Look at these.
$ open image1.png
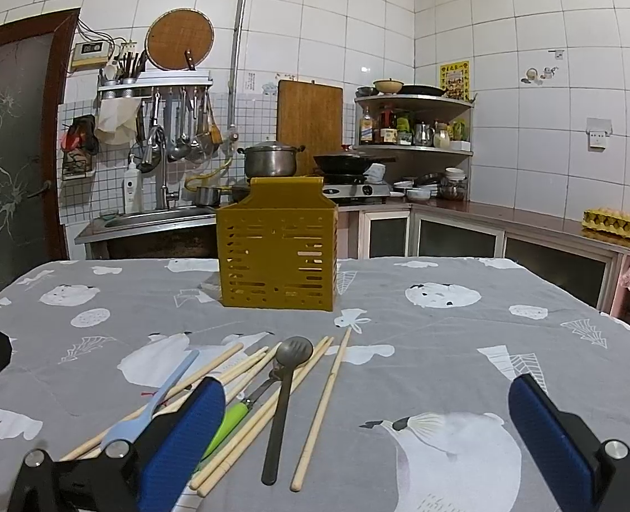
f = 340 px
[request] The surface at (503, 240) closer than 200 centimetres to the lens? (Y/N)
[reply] Y
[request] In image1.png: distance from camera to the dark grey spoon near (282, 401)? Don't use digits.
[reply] twenty-five centimetres
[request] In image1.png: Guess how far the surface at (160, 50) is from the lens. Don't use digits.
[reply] one hundred forty centimetres
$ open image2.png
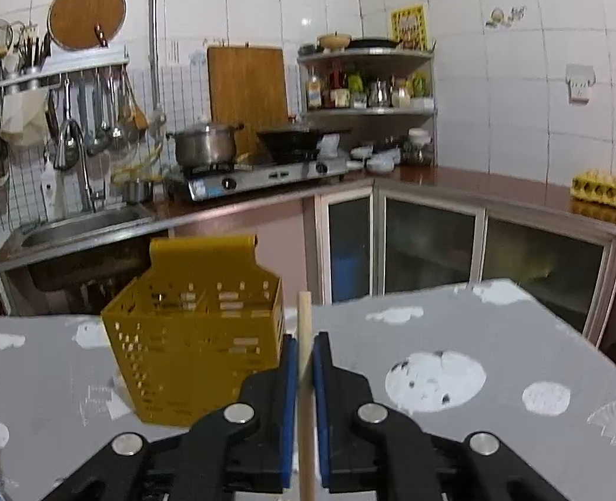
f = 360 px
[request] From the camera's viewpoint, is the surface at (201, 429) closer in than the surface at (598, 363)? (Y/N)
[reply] Y
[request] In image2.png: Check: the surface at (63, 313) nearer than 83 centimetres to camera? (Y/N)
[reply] N
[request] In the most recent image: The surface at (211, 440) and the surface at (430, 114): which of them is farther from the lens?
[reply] the surface at (430, 114)
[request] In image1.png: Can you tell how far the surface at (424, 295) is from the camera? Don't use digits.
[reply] forty-seven centimetres
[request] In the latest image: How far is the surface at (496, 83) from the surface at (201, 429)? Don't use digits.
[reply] one hundred ninety centimetres
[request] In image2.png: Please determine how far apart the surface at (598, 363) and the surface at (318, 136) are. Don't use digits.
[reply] one hundred thirty-nine centimetres
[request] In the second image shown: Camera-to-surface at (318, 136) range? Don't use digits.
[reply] one hundred fifty-one centimetres
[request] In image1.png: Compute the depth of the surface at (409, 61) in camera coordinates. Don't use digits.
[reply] two hundred nineteen centimetres
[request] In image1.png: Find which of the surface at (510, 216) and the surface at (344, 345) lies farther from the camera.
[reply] the surface at (510, 216)
